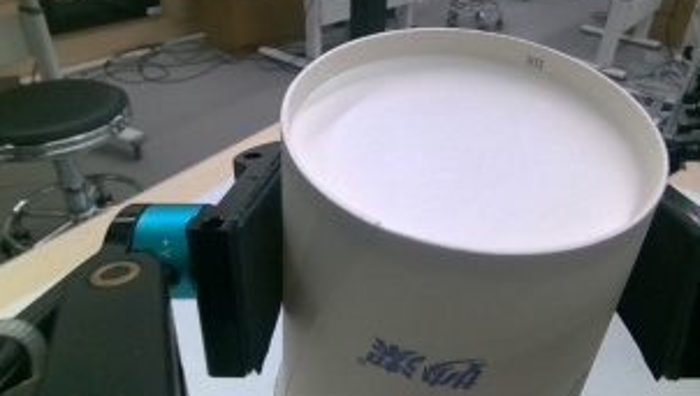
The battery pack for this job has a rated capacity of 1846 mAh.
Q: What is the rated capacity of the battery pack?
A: 1846 mAh
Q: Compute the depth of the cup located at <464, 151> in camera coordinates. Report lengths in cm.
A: ~8.2 centimetres.
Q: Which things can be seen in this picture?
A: Paper cup, gripper, stool, table, cables
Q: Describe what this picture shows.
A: A black gripper holds an upside-down white paper cup above a table, with a round stool and loose cables on the floor behind.
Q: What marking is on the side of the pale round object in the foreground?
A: It has dark blue characters that appear upside down.
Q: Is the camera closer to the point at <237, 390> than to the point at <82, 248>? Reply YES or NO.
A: YES.
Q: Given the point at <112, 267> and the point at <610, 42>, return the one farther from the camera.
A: The point at <610, 42>.
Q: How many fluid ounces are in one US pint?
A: 16 fluid ounces
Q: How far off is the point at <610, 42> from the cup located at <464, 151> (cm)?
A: ~280.9 centimetres.
